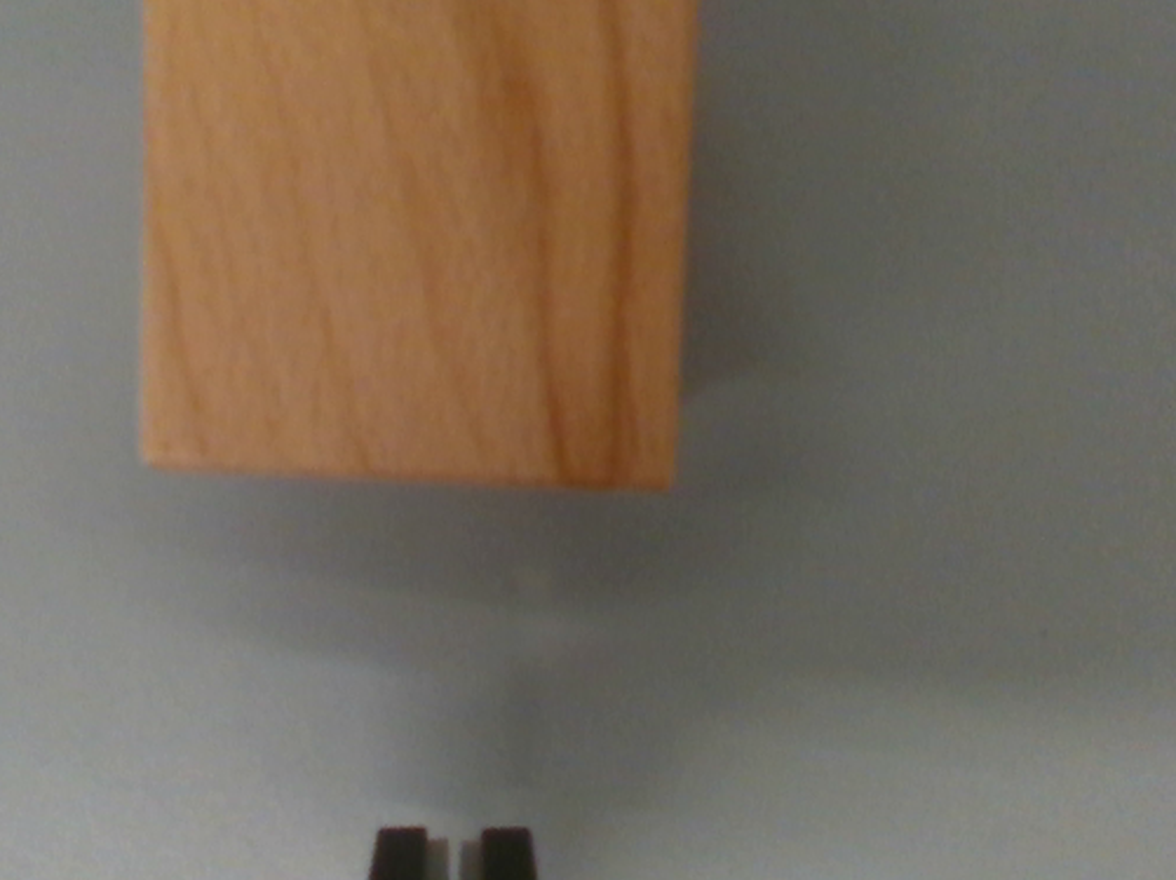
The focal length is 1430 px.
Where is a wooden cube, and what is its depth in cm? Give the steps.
Location: (418, 127)
Opposite edges: (147, 193), (684, 212)
Span in the image = √((684 - 147)² + (212 - 193)²) = 537 px
Real span ≈ 4.3 cm
Depth = focal length · real span / span in the image = 1430 · 4.3 / 537 = 11.5 cm
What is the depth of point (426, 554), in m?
0.158
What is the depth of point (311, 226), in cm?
11.4
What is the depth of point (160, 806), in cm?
16.1
